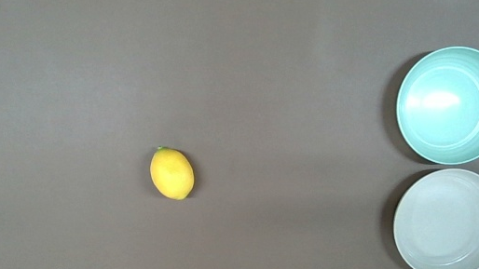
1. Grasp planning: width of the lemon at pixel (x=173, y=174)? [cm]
I'd say 7.7cm.
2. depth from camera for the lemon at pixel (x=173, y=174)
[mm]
About 578mm from the camera.
